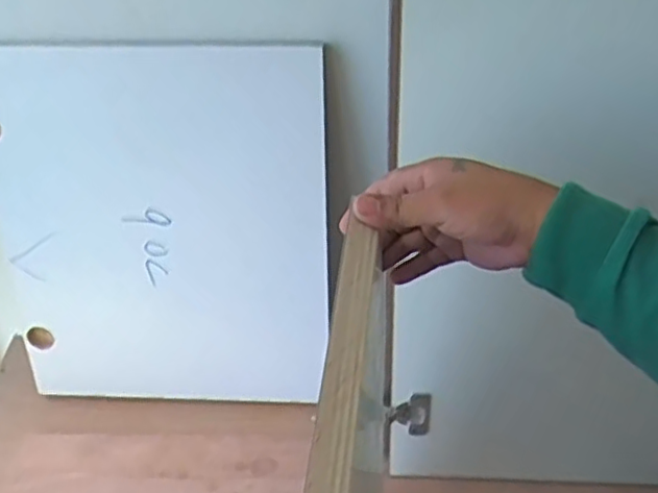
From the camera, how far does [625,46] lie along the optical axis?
533mm

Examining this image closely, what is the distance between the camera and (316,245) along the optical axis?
0.789 meters

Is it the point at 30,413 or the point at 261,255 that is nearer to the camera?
the point at 261,255

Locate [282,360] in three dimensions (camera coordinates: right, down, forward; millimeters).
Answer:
(-60, 146, 869)

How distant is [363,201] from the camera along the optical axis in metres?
0.454

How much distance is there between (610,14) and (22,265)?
2.298ft

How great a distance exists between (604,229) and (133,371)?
0.671 m

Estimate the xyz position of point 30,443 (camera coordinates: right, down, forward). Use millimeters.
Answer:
(-387, 256, 882)

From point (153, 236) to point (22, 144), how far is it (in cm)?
17.6

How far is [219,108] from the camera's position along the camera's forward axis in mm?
722

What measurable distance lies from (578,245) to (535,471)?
0.454m

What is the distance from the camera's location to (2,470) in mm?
849

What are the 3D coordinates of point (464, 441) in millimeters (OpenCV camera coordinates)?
(155, 224, 772)

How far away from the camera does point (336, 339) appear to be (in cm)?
38.4

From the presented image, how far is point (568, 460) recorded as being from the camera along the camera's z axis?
74.7 centimetres

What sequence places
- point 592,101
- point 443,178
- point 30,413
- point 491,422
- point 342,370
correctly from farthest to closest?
point 30,413
point 491,422
point 592,101
point 443,178
point 342,370

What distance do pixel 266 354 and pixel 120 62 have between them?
39.2 centimetres

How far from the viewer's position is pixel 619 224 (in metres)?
0.421

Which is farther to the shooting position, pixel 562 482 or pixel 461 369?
pixel 562 482

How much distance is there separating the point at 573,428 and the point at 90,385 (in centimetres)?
61.4

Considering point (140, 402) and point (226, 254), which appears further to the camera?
point (140, 402)

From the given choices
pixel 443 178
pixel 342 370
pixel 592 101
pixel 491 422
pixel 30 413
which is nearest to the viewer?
pixel 342 370

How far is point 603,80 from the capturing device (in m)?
0.621
